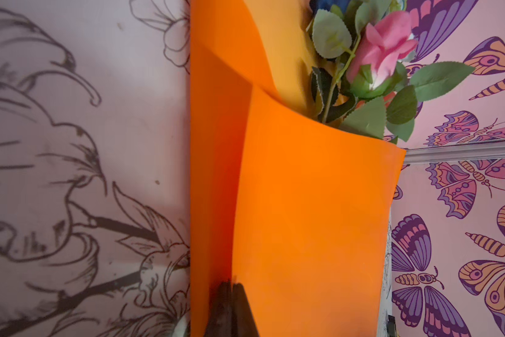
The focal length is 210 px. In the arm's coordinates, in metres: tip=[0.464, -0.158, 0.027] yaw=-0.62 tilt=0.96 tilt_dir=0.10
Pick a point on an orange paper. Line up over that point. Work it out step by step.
Orange paper: pixel (294, 182)
Spot straight below the gripper: (208, 288)
Error right in the image ≈ 0.049 m
Error up in the image ≈ 0.051 m
Image right, in the arm's axes = (cos(yaw), sin(yaw)) = (cos(-0.62), sin(-0.62)) = (0.814, -0.581)
Image up, in the arm's axes = (-sin(yaw), cos(yaw)) = (0.581, 0.814)
Move = error right * image right + error up * image up = 0.049 * (0.814, -0.581) + 0.051 * (0.581, 0.814) = (0.070, 0.013) m
New position = tip + move = (0.464, -0.158) + (0.070, 0.013) = (0.534, -0.145) m
Distance to move = sqrt(0.070^2 + 0.013^2) = 0.071 m
Lined up already (within 0.02 m)? 0.071 >= 0.02, so no
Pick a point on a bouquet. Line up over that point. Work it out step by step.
Bouquet: pixel (365, 95)
Spot straight below the gripper: (208, 288)
Error right in the image ≈ 0.154 m
Error up in the image ≈ 0.134 m
Image right, in the arm's axes = (cos(yaw), sin(yaw)) = (cos(-0.62), sin(-0.62)) = (0.814, -0.581)
Image up, in the arm's axes = (-sin(yaw), cos(yaw)) = (0.581, 0.814)
Move = error right * image right + error up * image up = 0.154 * (0.814, -0.581) + 0.134 * (0.581, 0.814) = (0.203, 0.020) m
New position = tip + move = (0.464, -0.158) + (0.203, 0.020) = (0.667, -0.138) m
Distance to move = sqrt(0.203^2 + 0.020^2) = 0.204 m
Lined up already (within 0.02 m)? 0.204 >= 0.02, so no
